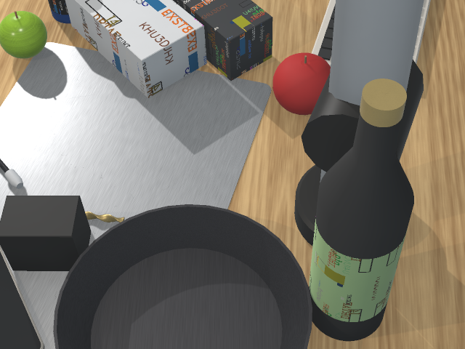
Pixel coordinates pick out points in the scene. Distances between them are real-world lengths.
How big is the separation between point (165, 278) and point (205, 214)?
0.078m

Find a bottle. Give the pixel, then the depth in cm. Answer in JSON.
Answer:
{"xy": [361, 221], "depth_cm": 57.7}

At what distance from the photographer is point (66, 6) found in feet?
3.289

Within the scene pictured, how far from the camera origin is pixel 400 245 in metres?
0.621

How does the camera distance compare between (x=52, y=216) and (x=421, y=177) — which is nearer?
(x=52, y=216)

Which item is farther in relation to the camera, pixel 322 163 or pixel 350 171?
pixel 322 163

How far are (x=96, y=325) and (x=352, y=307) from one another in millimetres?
250

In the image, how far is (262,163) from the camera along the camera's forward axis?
866 millimetres

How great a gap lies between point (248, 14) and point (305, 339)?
42.2 cm

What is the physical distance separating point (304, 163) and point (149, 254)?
8.19 inches

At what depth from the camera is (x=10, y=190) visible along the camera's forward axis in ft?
2.795

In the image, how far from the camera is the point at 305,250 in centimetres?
79.3

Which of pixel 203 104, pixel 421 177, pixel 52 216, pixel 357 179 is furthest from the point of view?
pixel 203 104

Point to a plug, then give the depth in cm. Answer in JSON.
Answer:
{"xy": [11, 176], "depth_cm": 84.7}

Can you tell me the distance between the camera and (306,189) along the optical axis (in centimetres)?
79.8

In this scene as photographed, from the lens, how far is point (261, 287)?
0.761 metres

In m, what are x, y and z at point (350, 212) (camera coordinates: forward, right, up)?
(0.577, 0.090, -0.029)

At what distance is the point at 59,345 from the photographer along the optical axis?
0.687 metres

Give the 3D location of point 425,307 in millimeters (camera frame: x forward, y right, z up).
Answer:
(748, 191, -131)
